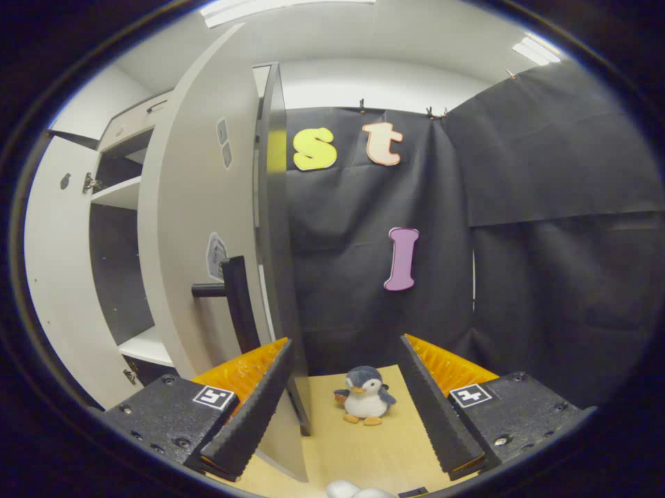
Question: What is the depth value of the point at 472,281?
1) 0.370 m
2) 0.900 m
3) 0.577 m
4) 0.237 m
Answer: 2)

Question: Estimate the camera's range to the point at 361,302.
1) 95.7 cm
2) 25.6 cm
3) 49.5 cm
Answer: 1)

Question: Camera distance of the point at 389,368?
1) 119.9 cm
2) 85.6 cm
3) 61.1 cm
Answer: 2)

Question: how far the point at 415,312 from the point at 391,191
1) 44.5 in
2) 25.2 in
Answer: 2)

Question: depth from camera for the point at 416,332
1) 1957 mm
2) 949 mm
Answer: 2)

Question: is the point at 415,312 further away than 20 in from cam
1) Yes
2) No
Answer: 1)

